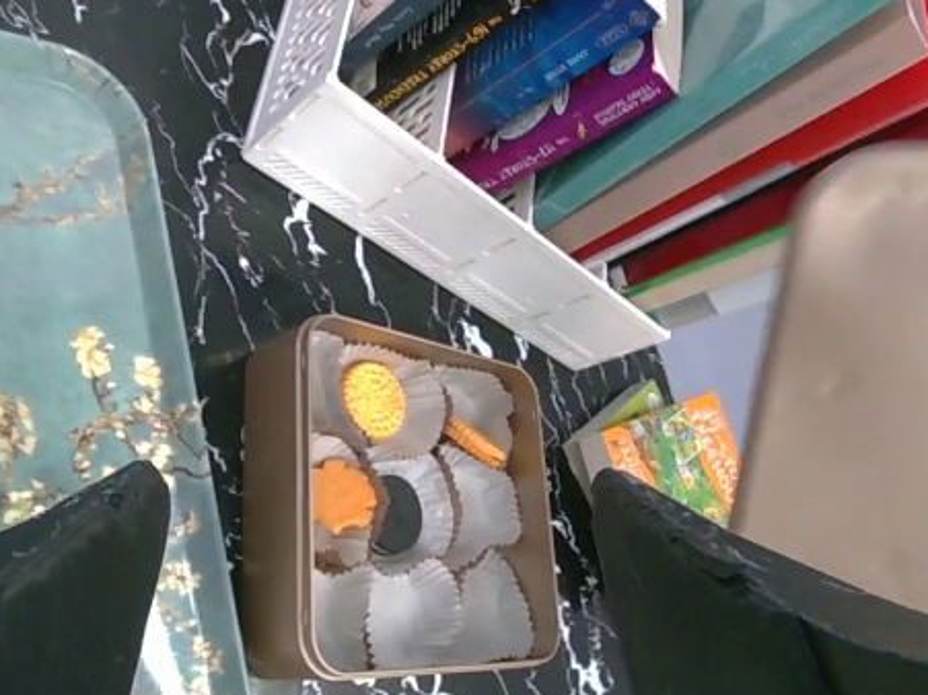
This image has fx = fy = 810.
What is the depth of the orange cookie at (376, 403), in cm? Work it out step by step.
Physical size ≈ 4.8 cm
Edge pixels: (356, 363), (392, 434)
Apparent size = √((392 − 356)² + (434 − 363)²) = 80 px
Depth = focal length × physical size ÷ apparent size = 810 × 4.8 ÷ 80 = 48.6 cm
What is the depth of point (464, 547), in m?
0.487
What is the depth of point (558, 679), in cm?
55.2
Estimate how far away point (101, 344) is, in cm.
38.8
